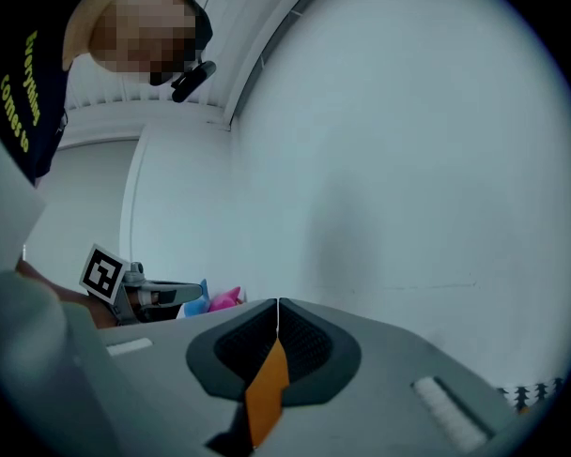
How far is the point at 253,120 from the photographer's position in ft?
3.388

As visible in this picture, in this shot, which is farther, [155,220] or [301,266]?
[155,220]

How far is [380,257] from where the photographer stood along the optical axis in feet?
1.095

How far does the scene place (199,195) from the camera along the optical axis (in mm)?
1127

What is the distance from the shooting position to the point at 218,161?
1.272 meters

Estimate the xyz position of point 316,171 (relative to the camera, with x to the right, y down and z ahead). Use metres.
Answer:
(0.116, -0.218, 0.515)

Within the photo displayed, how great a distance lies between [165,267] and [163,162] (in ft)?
3.098

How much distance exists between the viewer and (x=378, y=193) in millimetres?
335

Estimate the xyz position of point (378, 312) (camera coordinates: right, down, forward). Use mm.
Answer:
(264, 239, 327)

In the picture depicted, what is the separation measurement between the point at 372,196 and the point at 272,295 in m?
0.765

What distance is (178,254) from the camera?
957 millimetres

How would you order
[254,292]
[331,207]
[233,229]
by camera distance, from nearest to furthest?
[331,207]
[254,292]
[233,229]

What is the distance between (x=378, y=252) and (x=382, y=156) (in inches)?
10.16

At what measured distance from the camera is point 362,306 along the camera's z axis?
1.211 feet

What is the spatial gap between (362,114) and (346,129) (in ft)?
0.230

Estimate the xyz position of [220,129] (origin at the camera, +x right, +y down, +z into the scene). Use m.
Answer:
(-0.742, -1.149, 1.353)

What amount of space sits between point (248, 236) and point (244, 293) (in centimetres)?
49.1

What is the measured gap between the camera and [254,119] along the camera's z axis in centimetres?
101.4

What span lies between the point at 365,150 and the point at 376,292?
40.2 cm

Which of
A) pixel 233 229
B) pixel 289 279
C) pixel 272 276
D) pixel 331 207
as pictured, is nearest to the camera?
pixel 331 207

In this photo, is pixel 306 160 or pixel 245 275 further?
pixel 245 275

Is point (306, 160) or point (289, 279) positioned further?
point (289, 279)

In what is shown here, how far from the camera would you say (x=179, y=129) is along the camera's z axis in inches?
43.63
